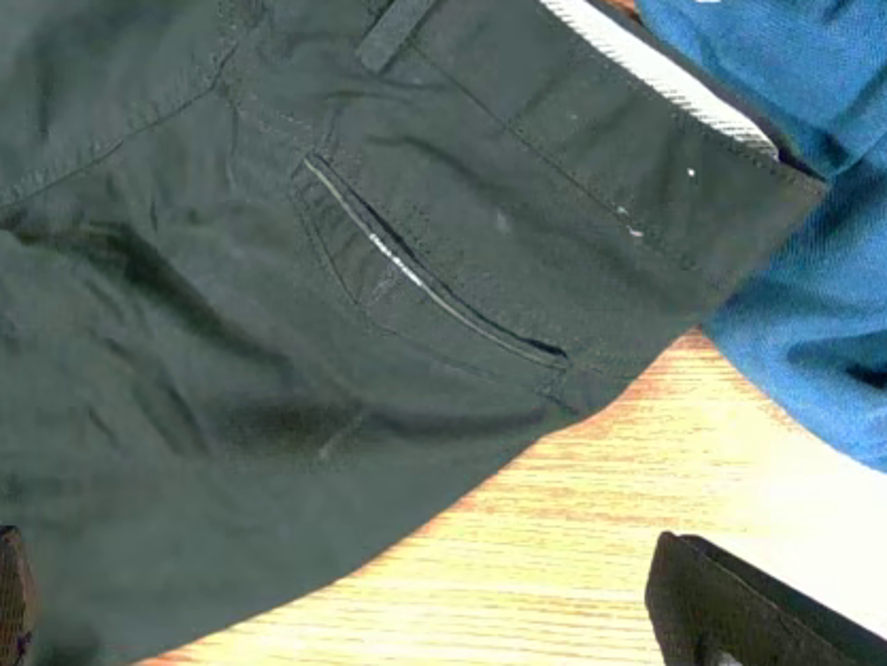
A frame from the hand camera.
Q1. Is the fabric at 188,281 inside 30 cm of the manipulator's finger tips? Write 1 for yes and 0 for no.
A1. 1

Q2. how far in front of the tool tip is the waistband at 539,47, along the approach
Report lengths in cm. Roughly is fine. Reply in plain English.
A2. The gripper's remaining advance to be level with the waistband at 539,47 is 17 cm.

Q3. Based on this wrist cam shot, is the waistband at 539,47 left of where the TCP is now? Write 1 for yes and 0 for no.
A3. 0

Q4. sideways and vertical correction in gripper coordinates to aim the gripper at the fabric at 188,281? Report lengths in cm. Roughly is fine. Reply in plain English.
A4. Aligning the claw with the fabric at 188,281 in the gripper's frame takes 7 cm to the left and 4 cm down.

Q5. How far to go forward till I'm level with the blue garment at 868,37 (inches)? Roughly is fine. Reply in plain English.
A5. Looking down the gripper's axis, the fingertips are behind the blue garment at 868,37 by 5 in.

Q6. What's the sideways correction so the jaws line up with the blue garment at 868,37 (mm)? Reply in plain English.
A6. The off-center distance of the blue garment at 868,37 from the gripper centerline is 140 mm to the right.

